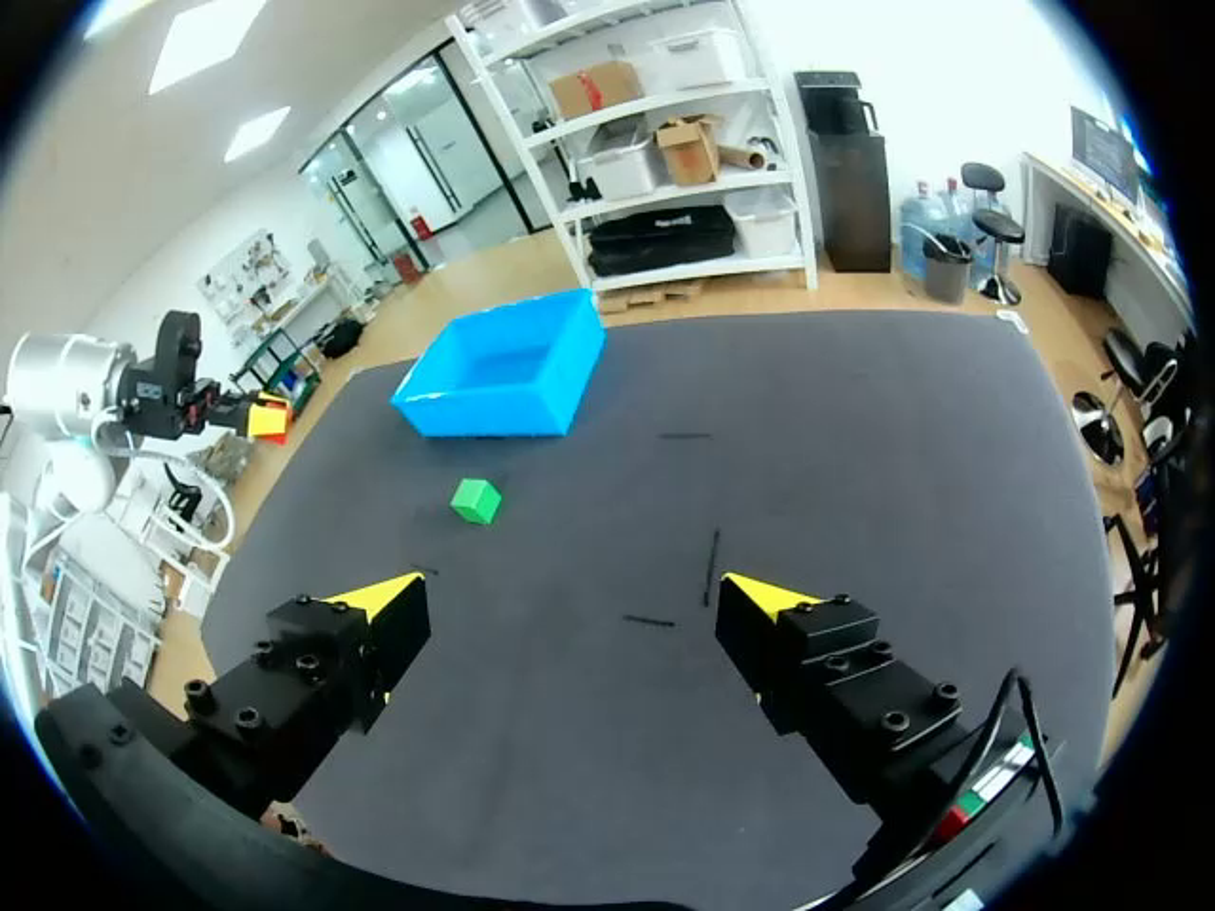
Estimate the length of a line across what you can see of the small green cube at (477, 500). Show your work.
Physical size ≈ 4.3 cm
Edges: (456, 490), (497, 510)
Size in the image = √((497 − 456)² + (510 − 490)²) = 46 px
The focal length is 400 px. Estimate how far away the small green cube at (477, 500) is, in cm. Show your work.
Depth = focal length × physical size / size in the image = 400 × 4.3 / 46 = 37.4 cm
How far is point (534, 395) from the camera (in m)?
0.362
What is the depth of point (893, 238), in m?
1.364
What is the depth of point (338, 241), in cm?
377.4
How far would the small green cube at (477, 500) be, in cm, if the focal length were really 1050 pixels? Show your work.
Depth = focal length × physical size / size in the image = 1050 × 4.3 / 46 = 98.2 cm
